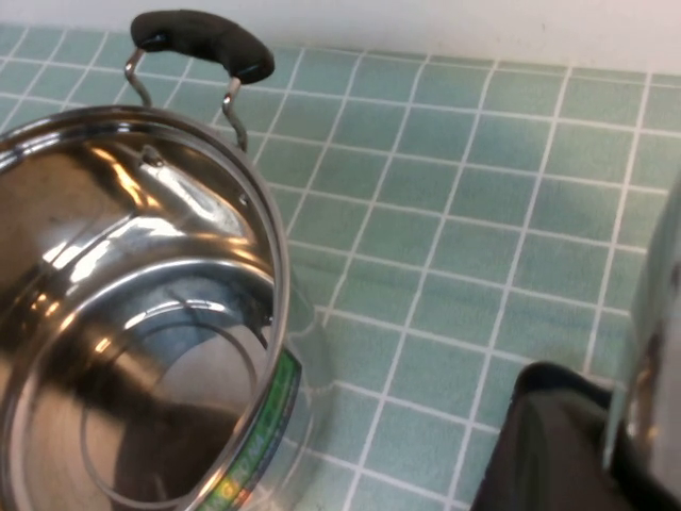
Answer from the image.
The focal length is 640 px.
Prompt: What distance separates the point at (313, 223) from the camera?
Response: 44.3 centimetres

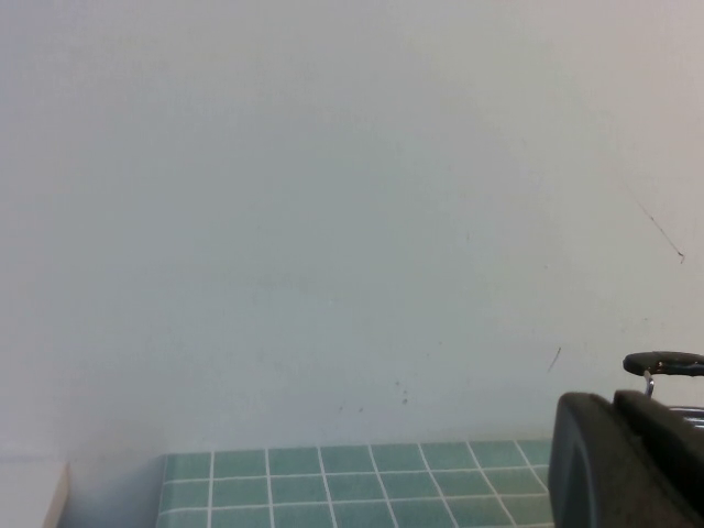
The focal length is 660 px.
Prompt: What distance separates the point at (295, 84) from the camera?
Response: 55.6 centimetres

